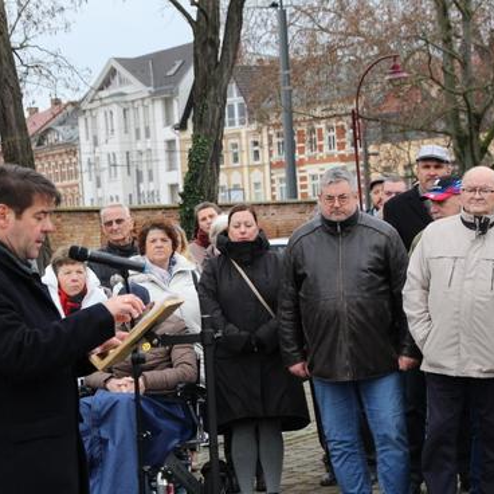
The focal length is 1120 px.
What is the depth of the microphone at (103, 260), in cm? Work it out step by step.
Opposite edges: (68, 251), (145, 268)
Actual size parallel to the image plane ≈ 33.0 cm
Apparent size = √((145 − 68)² + (268 − 251)²) = 79 px
Depth = focal length × actual size / apparent size = 1120 × 33.0 / 79 = 467.8 cm
